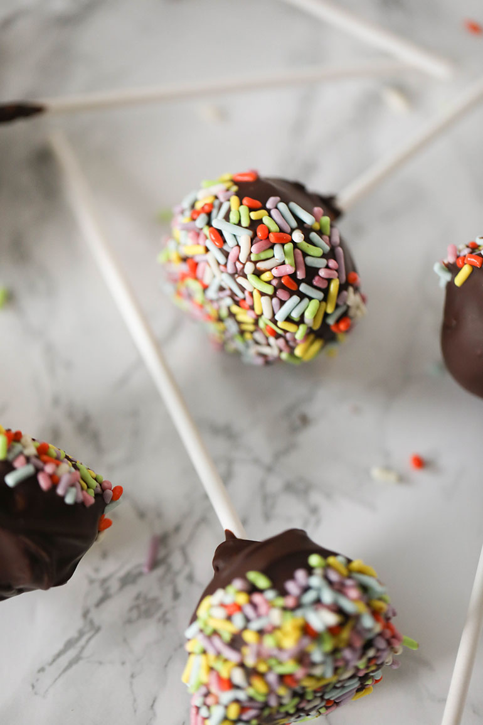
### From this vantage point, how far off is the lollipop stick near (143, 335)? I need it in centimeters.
19.9 centimeters

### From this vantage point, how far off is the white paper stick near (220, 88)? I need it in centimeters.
22.3 centimeters

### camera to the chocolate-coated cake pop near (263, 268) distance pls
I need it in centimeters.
17.6 centimeters

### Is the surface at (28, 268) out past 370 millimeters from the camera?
No

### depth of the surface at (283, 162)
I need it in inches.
9.3 inches

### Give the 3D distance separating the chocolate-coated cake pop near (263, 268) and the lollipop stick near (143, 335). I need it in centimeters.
3.5 centimeters

